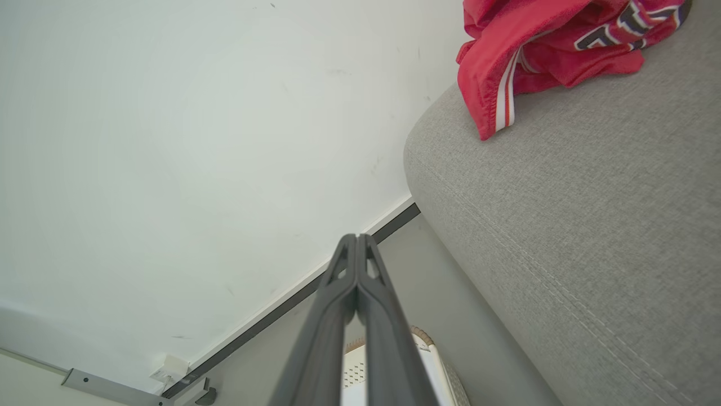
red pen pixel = red pen not visible
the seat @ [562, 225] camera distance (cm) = 18.2
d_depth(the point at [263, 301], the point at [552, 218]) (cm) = 69.3
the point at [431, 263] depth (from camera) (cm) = 67.7
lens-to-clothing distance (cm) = 22.5
